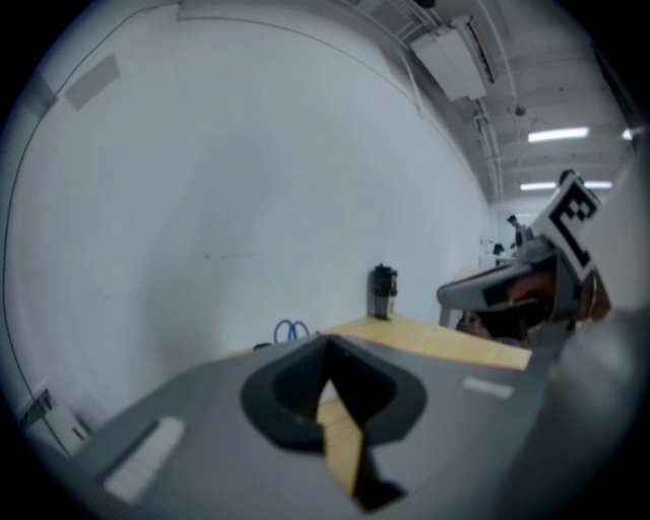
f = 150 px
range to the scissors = 28.8cm
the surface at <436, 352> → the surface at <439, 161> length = 134.0cm
